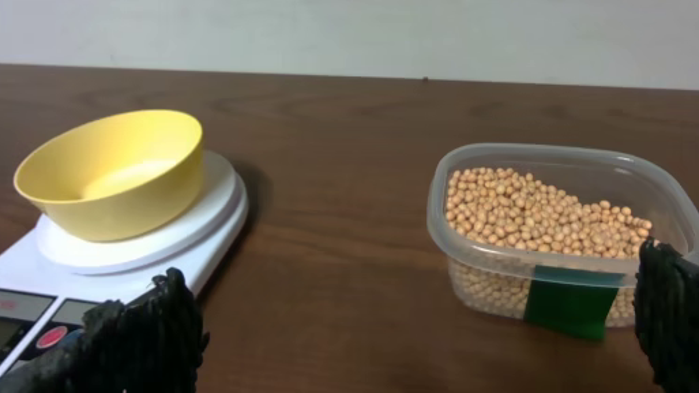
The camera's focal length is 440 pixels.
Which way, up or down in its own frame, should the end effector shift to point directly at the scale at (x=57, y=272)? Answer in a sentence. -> It's down in the gripper's frame.
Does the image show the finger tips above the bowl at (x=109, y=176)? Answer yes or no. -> No.
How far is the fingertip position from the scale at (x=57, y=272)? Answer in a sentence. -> I'd put it at 31.2 cm.
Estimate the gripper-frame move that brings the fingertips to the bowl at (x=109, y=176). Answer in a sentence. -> Move 23.5 cm to the left, 9.8 cm down and 23.6 cm forward.
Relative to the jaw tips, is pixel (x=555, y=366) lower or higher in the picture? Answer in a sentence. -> Pixel (x=555, y=366) is lower in the picture.
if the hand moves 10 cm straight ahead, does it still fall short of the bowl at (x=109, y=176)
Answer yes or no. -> Yes
